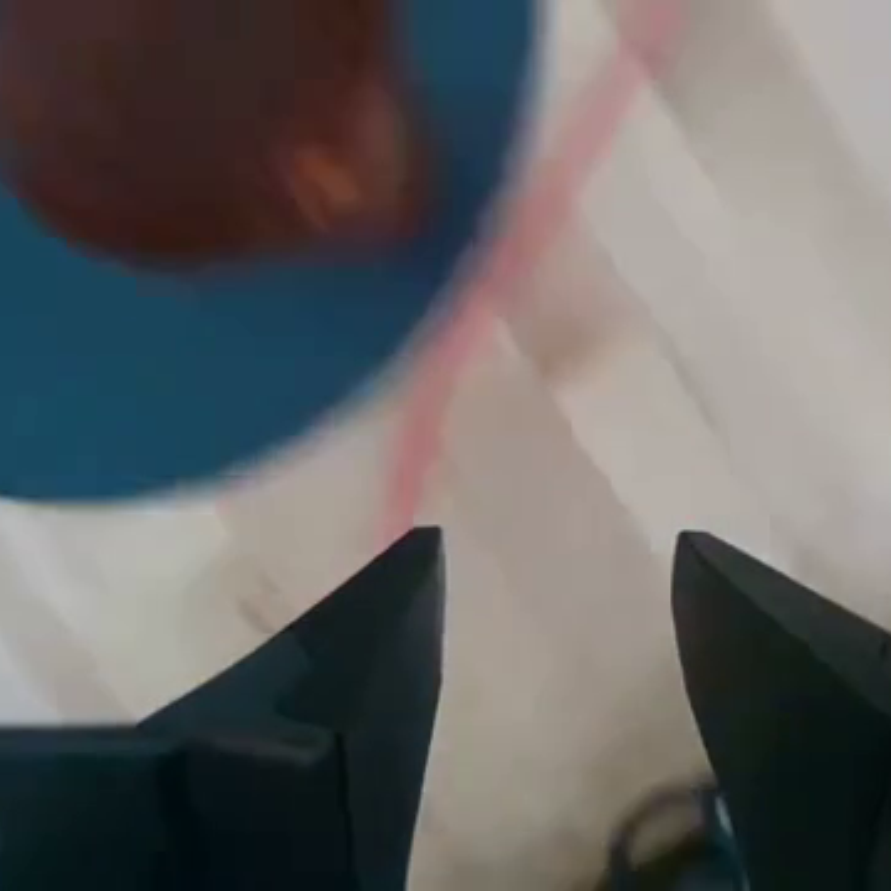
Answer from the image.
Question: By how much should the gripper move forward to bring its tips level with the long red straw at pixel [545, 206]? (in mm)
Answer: 227 mm

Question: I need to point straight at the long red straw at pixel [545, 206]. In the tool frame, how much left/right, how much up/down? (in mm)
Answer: 11 mm to the right and 31 mm up

